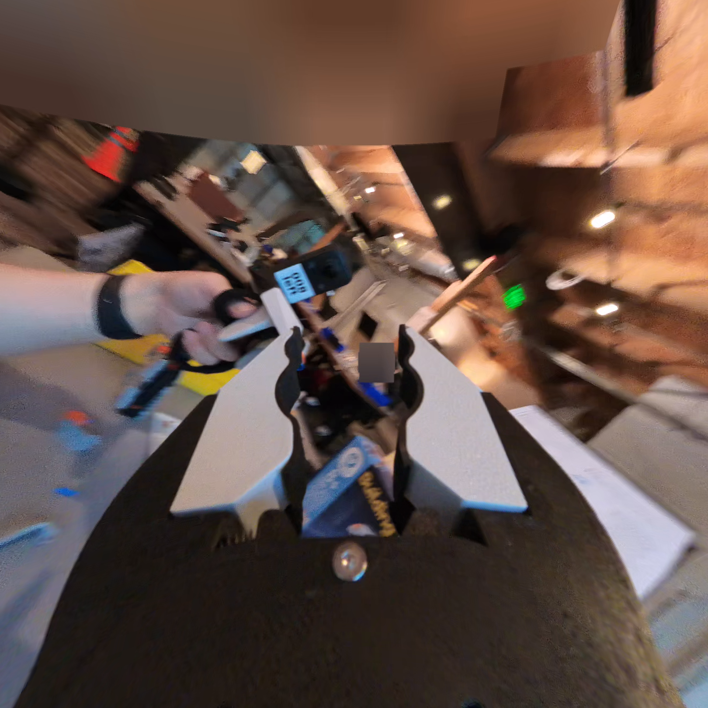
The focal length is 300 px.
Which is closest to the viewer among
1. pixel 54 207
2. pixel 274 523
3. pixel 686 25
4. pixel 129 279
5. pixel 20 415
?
pixel 274 523

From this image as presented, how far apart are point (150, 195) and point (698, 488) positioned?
17.387 ft

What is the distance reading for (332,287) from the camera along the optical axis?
33.1 centimetres

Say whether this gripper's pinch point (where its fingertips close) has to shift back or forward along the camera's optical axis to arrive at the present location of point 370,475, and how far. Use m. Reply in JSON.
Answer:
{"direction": "forward", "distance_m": 0.269}

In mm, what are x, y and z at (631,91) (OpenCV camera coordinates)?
(1542, -1458, 1649)

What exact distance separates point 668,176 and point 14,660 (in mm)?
3594

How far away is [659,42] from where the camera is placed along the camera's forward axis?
1744 millimetres

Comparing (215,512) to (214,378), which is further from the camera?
(214,378)

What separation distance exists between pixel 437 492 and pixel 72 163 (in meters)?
5.224

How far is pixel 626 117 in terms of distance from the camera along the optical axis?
212.7 centimetres

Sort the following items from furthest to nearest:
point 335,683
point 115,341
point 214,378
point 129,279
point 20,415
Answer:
point 214,378 > point 115,341 > point 20,415 > point 129,279 > point 335,683

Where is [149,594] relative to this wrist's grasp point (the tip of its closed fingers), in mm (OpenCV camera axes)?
(-32, 53, -104)

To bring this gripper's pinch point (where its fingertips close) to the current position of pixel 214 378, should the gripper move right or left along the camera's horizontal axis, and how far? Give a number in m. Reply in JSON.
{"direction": "left", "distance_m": 0.294}

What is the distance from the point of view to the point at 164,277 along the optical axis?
29.1 centimetres

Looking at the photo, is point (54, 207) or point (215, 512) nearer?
point (215, 512)

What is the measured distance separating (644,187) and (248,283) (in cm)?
345.3

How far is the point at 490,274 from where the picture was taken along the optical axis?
12.881 ft

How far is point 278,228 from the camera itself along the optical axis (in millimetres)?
2166

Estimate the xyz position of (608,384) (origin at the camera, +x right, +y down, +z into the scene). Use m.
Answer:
(3.259, 0.385, 3.808)

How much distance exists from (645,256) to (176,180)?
448.0cm

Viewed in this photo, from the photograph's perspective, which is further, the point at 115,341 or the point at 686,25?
the point at 686,25

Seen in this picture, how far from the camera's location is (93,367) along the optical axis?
0.471m

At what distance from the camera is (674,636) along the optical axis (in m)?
2.718

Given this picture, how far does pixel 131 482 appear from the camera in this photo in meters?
0.067

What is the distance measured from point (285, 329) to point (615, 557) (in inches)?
7.25

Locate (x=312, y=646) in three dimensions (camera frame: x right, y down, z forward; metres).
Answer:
(-0.006, 0.041, 0.041)

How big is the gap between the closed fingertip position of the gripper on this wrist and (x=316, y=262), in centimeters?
18.9
